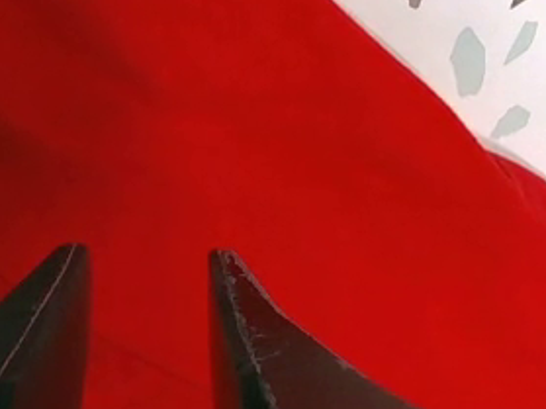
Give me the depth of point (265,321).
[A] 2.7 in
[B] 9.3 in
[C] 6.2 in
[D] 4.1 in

[D]

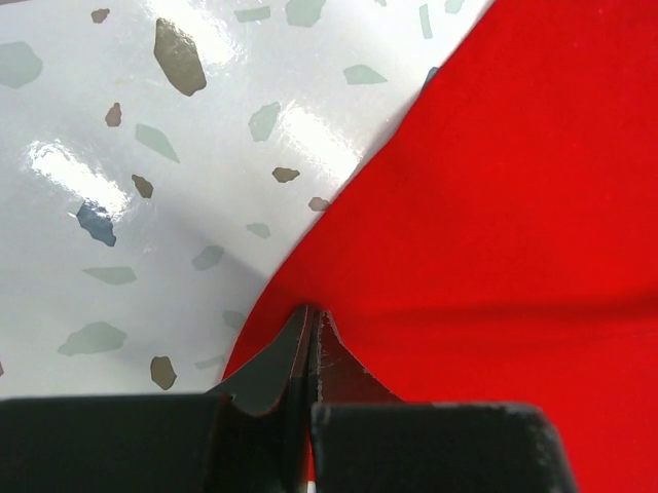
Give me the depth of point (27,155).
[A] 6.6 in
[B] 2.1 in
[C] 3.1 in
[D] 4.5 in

[D]

